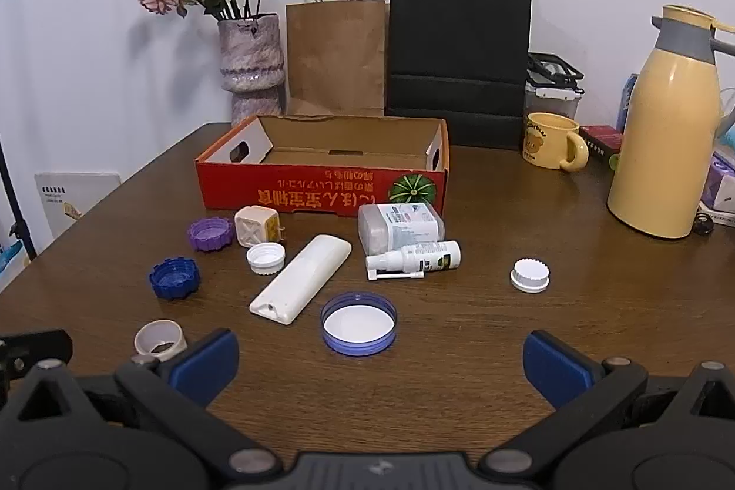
For the blue lid at <174, 278> to get to the blue-rimmed lid at <359, 324>, it must be dragged across the image to the right.
Looking at the image, the brown bag at <334, 40> is positioned relative to the blue lid at <174, 278> in this vertical direction: up.
the depth move for the blue-rimmed lid at <359, 324> to reach the black bag at <457, 29>, relative to the camera, is farther
The translation of the black bag at <457, 29> that puts it where the purple cap at <212, 233> is, in camera coordinates, is 33.5 cm to the left, 35.8 cm down and 21.7 cm back.
In the photo, the brown bag at <334, 40> appears, relative to the blue lid at <174, 278>, more to the right.
the depth move for the blue lid at <174, 278> to reach the black bag at <457, 29>, relative to the camera, is farther
depth from camera, the blue-rimmed lid at <359, 324> vs the brown bag at <334, 40>: closer
The way the brown bag at <334, 40> must go, vertically in the frame, to land at the blue-rimmed lid at <359, 324> is down.
